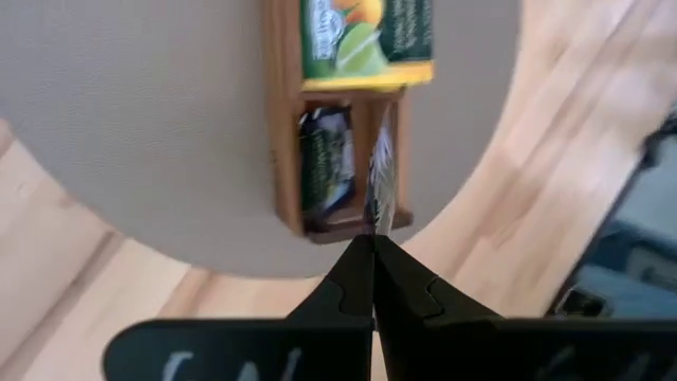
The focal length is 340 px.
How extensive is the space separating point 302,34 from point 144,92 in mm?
95

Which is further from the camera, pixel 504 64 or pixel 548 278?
pixel 548 278

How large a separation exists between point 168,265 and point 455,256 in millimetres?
258

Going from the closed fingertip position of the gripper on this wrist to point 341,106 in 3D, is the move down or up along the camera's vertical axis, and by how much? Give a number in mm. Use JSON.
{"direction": "up", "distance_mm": 72}

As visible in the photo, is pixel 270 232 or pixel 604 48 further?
pixel 604 48

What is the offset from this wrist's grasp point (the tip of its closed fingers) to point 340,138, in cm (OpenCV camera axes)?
(-1.1, -5.4, 10.4)

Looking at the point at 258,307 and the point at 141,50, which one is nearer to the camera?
the point at 141,50

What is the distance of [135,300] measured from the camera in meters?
0.22

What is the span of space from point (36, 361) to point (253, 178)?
0.17m

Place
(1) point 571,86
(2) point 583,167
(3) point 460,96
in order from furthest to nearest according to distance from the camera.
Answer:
1. (2) point 583,167
2. (1) point 571,86
3. (3) point 460,96

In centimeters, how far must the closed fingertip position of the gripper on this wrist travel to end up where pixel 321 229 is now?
9.1

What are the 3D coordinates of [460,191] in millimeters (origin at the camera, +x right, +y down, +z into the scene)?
(113, -2, 325)

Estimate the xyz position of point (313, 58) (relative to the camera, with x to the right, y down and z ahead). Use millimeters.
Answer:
(-15, -74, 188)

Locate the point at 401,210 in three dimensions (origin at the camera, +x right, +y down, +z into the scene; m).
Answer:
(0.039, 0.011, 0.224)

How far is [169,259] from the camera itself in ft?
0.73

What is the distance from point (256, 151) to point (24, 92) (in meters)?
0.12

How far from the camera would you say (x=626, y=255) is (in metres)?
1.06

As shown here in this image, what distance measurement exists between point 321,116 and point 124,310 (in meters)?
0.17

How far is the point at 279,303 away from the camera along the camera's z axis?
0.872 feet

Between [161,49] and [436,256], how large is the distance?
0.28 meters

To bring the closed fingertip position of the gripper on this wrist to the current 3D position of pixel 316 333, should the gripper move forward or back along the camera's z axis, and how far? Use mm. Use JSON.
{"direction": "back", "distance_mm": 75}

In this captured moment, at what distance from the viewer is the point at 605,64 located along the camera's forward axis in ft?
1.25

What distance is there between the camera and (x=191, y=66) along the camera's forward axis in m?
0.20

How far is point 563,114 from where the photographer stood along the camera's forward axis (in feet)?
1.21

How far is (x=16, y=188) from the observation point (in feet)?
0.58

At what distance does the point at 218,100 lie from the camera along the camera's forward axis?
0.21 meters

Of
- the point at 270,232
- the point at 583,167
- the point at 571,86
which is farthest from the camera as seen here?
the point at 583,167
